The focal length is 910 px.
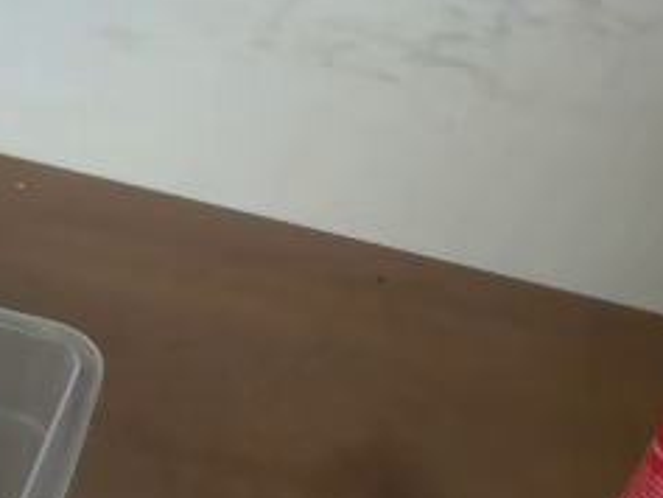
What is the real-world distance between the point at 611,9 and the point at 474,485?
31.7 centimetres

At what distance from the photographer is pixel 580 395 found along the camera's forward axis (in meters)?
0.535

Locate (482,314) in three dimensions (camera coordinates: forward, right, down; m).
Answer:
(0.594, 0.095, 0.043)

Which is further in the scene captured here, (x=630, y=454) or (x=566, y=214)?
(x=566, y=214)

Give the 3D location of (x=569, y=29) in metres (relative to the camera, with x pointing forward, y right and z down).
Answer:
(0.587, 0.145, -0.135)

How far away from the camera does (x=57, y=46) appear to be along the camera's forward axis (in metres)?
0.578

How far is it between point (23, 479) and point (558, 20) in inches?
17.48

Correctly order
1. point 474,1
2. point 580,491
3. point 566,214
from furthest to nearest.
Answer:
1. point 566,214
2. point 474,1
3. point 580,491

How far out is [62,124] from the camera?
0.600 meters

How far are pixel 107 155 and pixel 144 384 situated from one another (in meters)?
0.239

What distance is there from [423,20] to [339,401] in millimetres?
257

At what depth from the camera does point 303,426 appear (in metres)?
0.426

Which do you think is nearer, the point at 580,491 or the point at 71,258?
the point at 580,491

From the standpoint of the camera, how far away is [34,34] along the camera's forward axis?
574mm

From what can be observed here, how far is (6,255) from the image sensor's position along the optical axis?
0.488 metres

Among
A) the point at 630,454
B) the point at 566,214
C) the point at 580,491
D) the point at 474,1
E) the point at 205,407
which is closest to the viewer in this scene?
the point at 205,407

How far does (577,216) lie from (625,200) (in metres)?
0.032

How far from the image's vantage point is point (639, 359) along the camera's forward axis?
601 mm

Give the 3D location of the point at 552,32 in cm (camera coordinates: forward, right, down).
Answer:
(58.7, 13.5, -13.3)

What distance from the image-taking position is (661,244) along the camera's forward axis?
65.4 centimetres

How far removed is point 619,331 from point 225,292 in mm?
279

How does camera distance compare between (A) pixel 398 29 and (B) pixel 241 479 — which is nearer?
(B) pixel 241 479

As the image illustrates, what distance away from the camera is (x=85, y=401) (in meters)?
0.241
